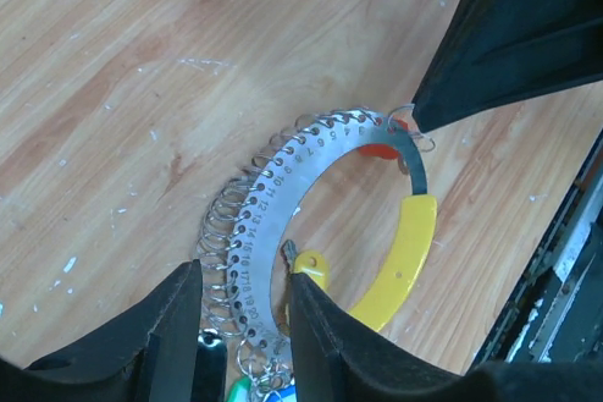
**What lateral offset do the fingertips have to make up to be aligned with the yellow handle at pixel (381, 301) (cm)?**
6.6 centimeters to the right.

**Along the viewing direction, how far away is the yellow handle at pixel (381, 301) (cm)?**
About 23.0 centimeters.

